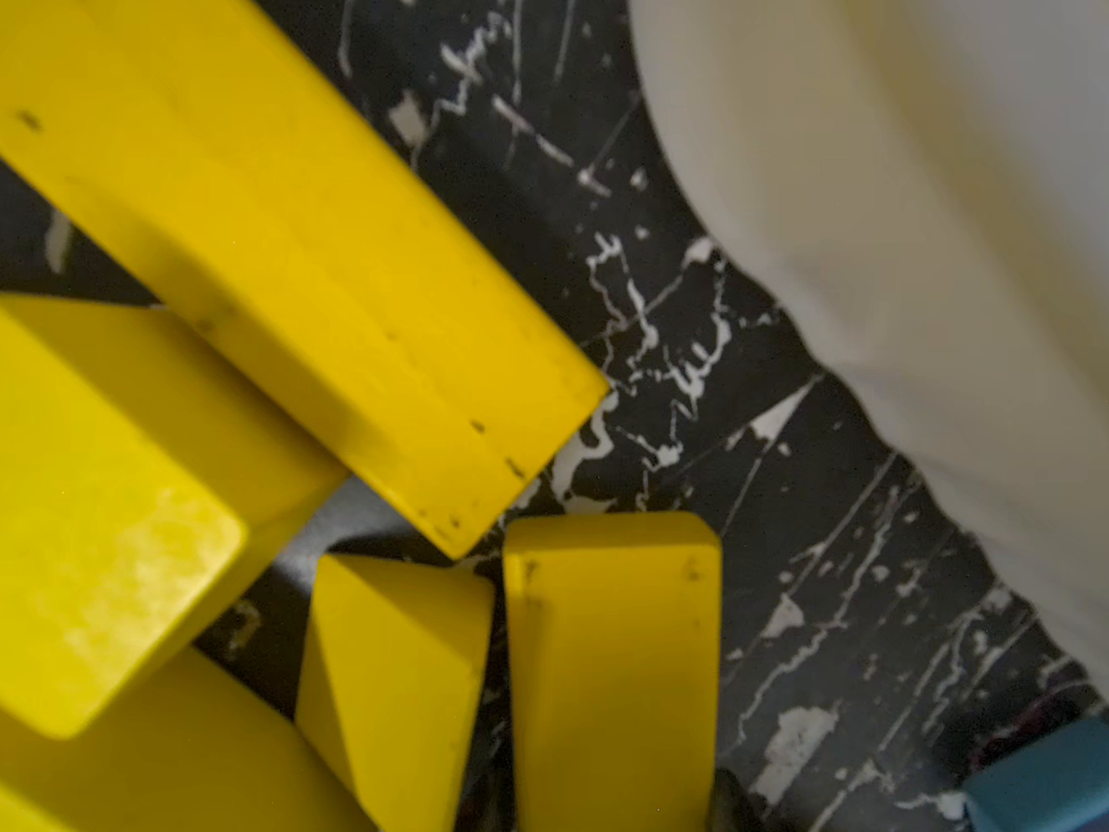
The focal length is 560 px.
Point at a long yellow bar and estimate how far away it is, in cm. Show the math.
Position in the image: (133, 84)
Edges: (136, 275), (316, 73)
Apparent size = sqrt((316 - 136)^2 + (275 - 73)^2) = 271 px
Actual size: about 2.8 cm
Depth = focal length * actual size / apparent size = 560 * 2.8 / 271 = 5.8 cm
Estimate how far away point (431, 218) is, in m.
0.063
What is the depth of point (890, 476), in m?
0.093
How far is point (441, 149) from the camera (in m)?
0.075
